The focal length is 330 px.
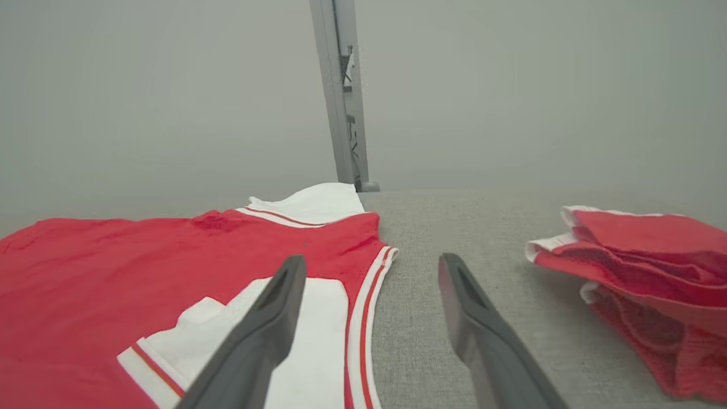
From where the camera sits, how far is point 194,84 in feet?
2.140

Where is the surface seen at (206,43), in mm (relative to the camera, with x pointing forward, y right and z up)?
(618, -282, 290)

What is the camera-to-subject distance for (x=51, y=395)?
0.180 metres

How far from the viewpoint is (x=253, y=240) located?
0.311 meters

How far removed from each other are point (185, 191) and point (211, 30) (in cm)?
34.3

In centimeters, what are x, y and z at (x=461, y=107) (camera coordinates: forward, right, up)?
(63.8, 18.3, 18.3)

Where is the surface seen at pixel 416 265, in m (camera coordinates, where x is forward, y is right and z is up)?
(0.265, 0.043, -0.050)

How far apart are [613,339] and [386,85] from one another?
549 millimetres

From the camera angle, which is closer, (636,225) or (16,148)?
(636,225)

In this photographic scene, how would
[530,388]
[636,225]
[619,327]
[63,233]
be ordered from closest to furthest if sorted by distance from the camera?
[530,388] < [619,327] < [636,225] < [63,233]

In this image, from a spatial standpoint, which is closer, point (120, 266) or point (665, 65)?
point (120, 266)

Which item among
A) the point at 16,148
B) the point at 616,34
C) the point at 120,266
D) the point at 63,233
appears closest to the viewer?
the point at 120,266

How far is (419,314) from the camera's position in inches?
8.62

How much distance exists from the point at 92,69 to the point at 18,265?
1.668 feet

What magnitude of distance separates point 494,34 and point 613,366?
0.562m

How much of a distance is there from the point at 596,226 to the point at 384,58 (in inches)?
19.34

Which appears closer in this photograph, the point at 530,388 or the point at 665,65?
the point at 530,388

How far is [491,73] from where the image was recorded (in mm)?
607

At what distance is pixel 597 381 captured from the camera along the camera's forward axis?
16.8 centimetres

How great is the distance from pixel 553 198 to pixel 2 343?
19.85 inches

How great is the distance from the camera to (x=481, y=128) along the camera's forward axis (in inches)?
25.70

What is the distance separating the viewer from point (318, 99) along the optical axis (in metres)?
0.651

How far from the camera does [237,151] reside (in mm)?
707
